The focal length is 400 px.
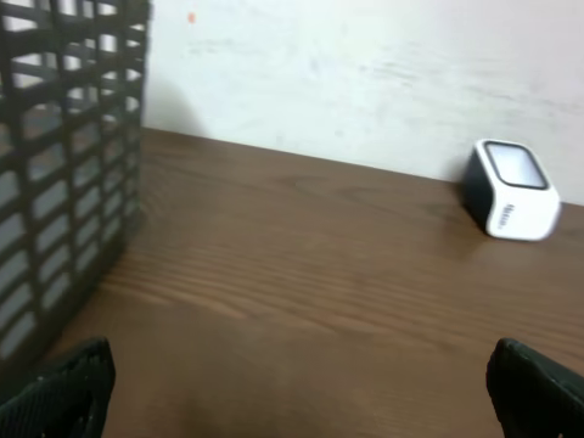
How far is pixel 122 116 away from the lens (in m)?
0.269

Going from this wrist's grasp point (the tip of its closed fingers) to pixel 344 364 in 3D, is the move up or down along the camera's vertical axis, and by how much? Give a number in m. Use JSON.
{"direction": "down", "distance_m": 0.075}

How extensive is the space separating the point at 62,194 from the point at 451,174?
1.750 feet

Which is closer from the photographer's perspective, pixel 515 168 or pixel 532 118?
pixel 515 168

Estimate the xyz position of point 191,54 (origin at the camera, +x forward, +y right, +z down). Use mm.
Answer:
(549, -139, -229)

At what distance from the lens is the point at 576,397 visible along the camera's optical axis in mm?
67

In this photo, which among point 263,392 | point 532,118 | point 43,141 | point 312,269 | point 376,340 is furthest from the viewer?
point 532,118

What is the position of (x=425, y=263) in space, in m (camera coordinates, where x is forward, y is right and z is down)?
(0.415, 0.141, 0.047)

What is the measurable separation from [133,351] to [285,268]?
0.151 metres

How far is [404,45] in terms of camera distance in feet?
1.695

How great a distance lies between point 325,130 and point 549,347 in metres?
0.388

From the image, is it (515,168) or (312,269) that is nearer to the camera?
(312,269)

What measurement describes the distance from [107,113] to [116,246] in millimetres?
127

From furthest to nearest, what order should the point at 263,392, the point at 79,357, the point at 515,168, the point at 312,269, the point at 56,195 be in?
1. the point at 515,168
2. the point at 312,269
3. the point at 263,392
4. the point at 56,195
5. the point at 79,357

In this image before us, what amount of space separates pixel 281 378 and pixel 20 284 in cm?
17.0

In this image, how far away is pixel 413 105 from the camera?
55.4cm

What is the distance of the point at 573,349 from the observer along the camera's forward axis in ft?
1.117

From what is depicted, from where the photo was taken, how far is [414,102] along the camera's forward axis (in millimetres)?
552

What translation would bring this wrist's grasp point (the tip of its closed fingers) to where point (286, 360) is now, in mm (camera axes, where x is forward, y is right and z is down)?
(193, -4, 70)

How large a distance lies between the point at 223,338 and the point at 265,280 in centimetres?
7.4

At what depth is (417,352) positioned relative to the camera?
1.029 ft

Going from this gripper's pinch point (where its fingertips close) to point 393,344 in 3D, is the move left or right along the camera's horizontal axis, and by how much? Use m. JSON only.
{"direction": "right", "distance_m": 0.081}

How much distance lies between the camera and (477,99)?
1.778 feet

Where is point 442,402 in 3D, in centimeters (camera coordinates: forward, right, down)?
(27.8, 10.7, 13.1)

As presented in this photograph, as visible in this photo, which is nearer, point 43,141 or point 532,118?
point 43,141

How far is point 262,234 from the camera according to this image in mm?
415

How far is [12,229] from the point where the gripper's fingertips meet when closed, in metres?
0.162
